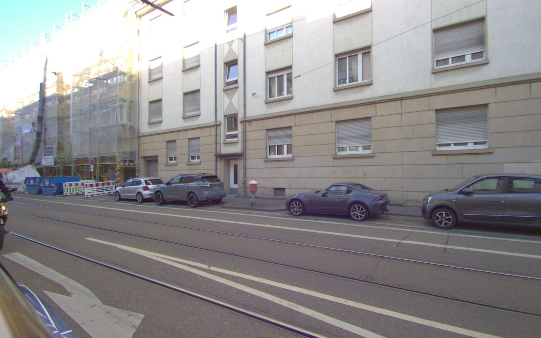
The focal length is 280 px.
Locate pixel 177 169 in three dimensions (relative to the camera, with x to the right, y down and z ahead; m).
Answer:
(-6.45, 0.13, 20.33)

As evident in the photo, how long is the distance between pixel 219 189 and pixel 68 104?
26.9 m

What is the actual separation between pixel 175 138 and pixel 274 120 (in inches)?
336

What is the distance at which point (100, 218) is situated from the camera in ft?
33.8

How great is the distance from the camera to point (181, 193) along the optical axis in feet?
46.3

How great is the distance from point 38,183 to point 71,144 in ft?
13.7

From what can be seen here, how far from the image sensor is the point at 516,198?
7.08m

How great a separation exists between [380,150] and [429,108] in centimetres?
248

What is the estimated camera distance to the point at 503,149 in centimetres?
1013

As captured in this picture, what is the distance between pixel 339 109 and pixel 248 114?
18.4 feet

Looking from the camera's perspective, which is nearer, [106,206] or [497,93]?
[497,93]

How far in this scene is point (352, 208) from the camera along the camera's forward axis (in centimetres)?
951

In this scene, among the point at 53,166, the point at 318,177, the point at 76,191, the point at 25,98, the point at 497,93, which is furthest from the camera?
the point at 25,98

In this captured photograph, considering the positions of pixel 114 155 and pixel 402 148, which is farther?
pixel 114 155

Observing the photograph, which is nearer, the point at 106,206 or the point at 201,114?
the point at 106,206

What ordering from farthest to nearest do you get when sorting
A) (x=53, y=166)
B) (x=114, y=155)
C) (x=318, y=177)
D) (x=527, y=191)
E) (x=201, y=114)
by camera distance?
(x=53, y=166) > (x=114, y=155) > (x=201, y=114) > (x=318, y=177) > (x=527, y=191)

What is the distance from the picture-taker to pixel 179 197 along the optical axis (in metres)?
14.2

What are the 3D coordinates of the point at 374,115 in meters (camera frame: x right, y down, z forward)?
(4.88, -2.30, 12.68)

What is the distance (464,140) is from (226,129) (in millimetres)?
12551

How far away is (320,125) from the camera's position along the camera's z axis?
1410cm

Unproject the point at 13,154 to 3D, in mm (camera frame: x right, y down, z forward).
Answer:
(-32431, -1690, 36079)

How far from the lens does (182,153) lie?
2002cm

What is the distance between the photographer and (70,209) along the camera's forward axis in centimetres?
1348
